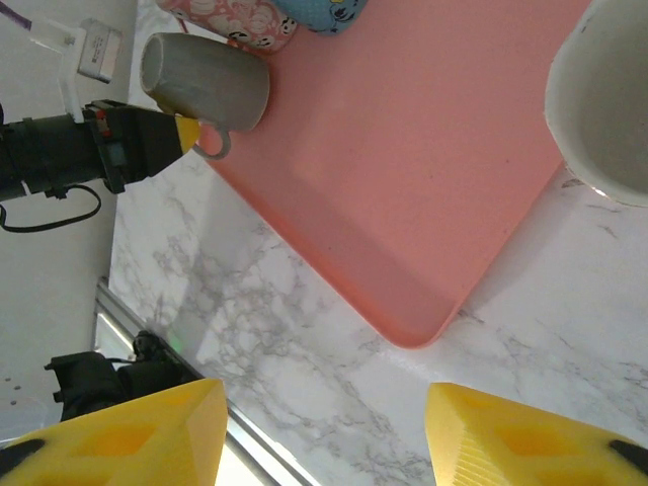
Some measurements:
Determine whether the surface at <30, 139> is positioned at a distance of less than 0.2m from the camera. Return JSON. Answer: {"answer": false}
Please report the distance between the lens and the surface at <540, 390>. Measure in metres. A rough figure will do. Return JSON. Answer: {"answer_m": 0.25}
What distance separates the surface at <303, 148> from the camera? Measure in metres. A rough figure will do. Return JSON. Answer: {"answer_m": 0.39}
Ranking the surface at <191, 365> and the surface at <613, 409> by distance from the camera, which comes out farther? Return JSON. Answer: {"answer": "surface at <191, 365>"}
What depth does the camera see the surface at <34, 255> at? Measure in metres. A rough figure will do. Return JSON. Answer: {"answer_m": 0.68}
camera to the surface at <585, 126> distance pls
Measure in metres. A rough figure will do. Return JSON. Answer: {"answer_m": 0.16}
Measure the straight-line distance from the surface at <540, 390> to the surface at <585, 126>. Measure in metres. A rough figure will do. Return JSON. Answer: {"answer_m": 0.17}
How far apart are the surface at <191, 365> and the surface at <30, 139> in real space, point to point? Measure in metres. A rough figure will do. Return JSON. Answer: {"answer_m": 0.34}
